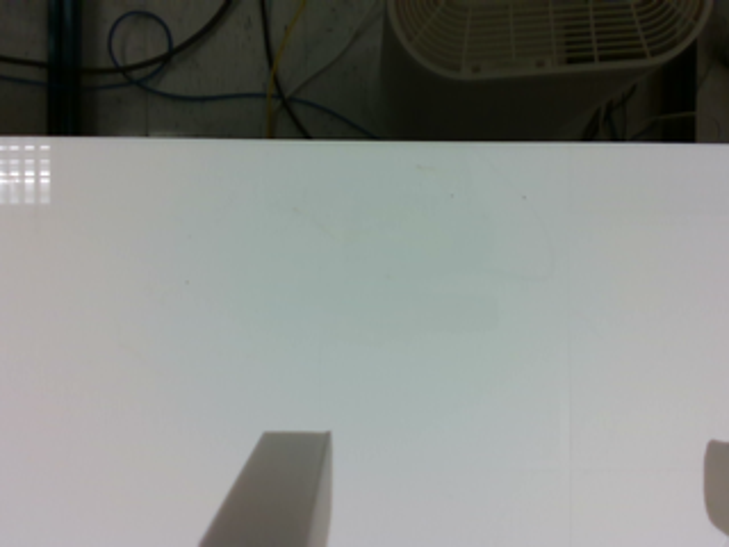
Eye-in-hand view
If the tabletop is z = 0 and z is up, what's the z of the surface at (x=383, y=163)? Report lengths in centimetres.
Around 0.0 centimetres
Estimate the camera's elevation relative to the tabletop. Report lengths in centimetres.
Around 36.3 centimetres
